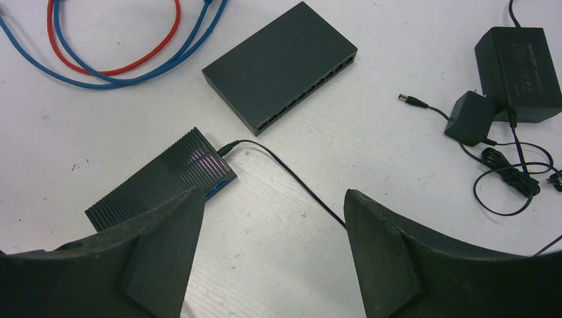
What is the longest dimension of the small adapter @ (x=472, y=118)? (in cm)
~6 centimeters

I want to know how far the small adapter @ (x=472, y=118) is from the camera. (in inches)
~12 inches

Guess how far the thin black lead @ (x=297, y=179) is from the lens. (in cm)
~31 centimeters

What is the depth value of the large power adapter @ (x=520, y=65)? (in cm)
~31 centimeters

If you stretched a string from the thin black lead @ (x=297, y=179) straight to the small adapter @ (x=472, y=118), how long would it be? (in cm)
~20 centimeters

